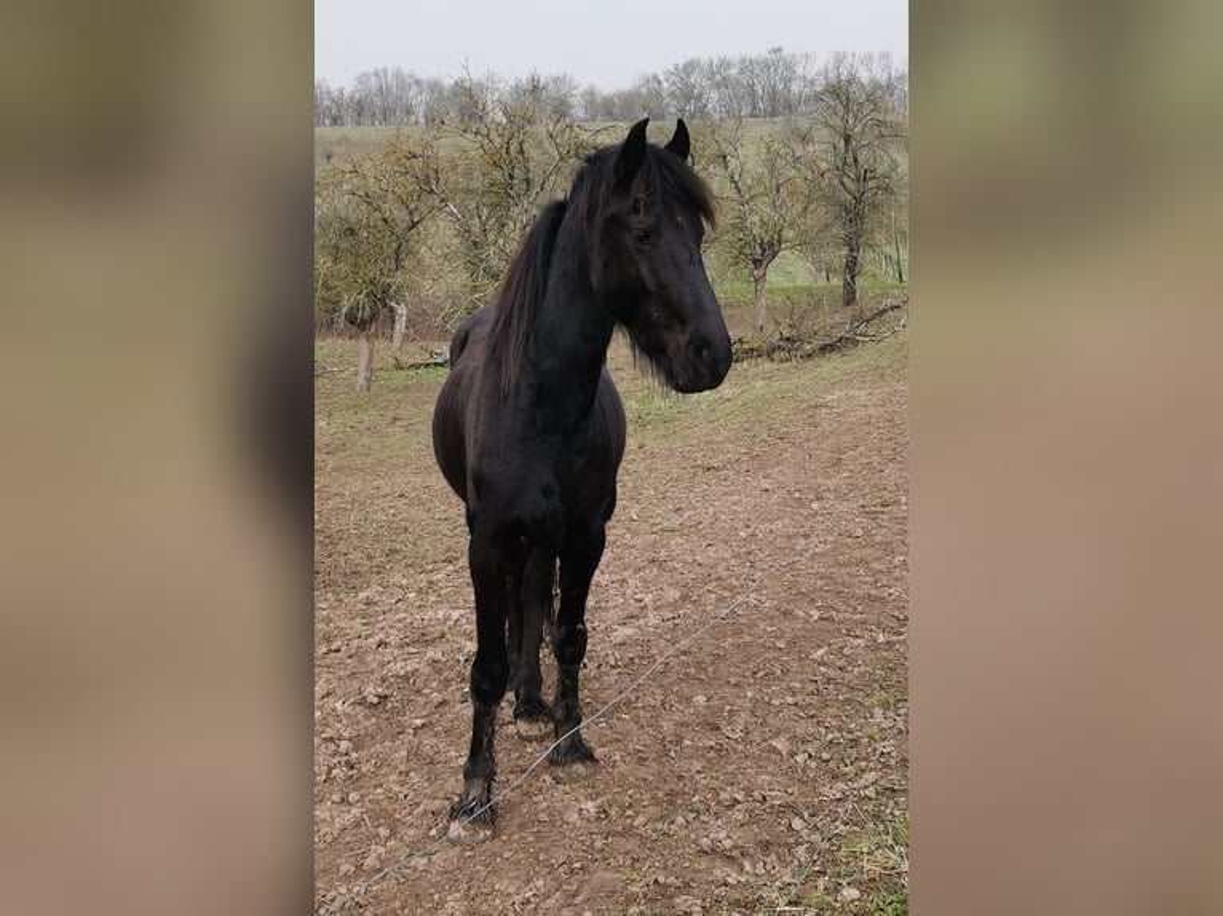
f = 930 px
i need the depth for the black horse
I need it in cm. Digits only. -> 268
